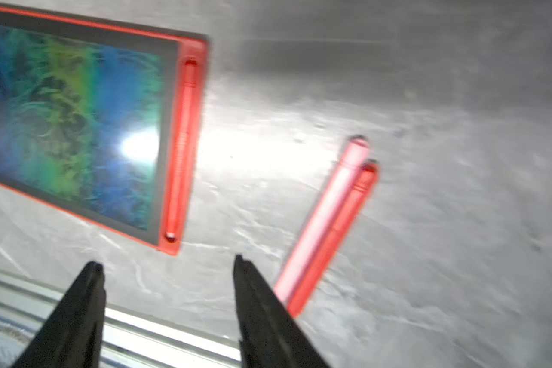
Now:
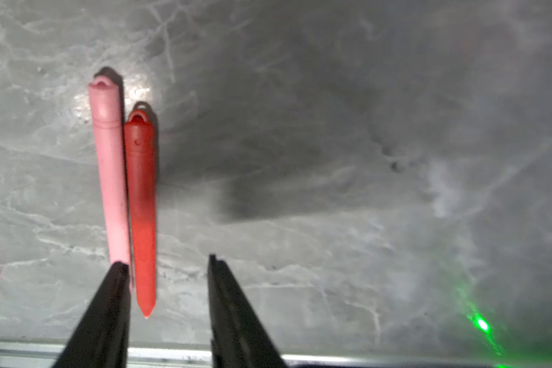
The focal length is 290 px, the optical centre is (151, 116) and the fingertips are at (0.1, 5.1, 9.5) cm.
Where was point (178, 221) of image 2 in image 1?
[357, 246]
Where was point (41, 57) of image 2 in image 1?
[325, 119]
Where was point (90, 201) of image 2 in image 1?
[298, 213]
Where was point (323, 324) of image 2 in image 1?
out of view
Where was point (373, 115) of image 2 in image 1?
[528, 207]
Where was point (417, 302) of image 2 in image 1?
out of view
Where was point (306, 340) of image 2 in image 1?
out of view
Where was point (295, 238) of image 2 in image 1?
[443, 284]
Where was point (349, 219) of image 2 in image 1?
[491, 279]
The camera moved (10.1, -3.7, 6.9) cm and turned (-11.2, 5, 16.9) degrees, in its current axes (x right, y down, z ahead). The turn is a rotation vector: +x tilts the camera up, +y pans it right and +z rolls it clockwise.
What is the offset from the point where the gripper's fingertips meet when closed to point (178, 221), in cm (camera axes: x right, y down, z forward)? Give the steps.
Match in image 1: (357, 246)
Lens distortion: small
With the camera's turn undone = (357, 246) rotated by (11.2, -5, -16.9) degrees = (331, 124)
Parallax in x = 331 - 178 = 153 px
Pixels from centre = 331 - 151 = 180 px
Depth = (focal length * move right - pixels from centre * move ahead) / parallax = (290 * 10.1 - 180 * 6.9) / 153 = (2929 - 1242) / 153 = 1687 / 153 = 11.0 cm
Right of the camera ~ 1.0 cm
Down from the camera ~ 3.8 cm
Offset = (right, down, depth) - fingertips = (1.0, 3.8, 11.0) - (0.1, 5.1, 9.5) = (0.9, -1.3, 1.5) cm
Is that point where the fingertips would close? no
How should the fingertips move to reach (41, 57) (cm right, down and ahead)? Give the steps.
Match in image 1: (325, 119)
Lens distortion: small
With the camera's turn undone = (325, 119) rotated by (11.2, -5, -16.9) degrees = (283, 17)
Parallax in x = 283 - 41 = 242 px
Pixels from centre = 283 - 151 = 132 px
Depth = (focal length * move right - pixels from centre * move ahead) / parallax = (290 * 10.1 - 132 * 6.9) / 242 = (2929 - 910.8) / 242 = 2018.2 / 242 = 8.3 cm
Right of the camera = (x - centre x) * depth / focal length = (41 - 151) * 8.3 / 290 = -3.1 cm
Down from the camera = (y - centre y) * depth / focal length = (57 - 116) * 8.3 / 290 = -1.7 cm
Offset = (right, down, depth) - fingertips = (-3.1, -1.7, 8.3) - (0.1, 5.1, 9.5) = (-3.2, -6.8, -1.2) cm
Is that point where the fingertips would close? no
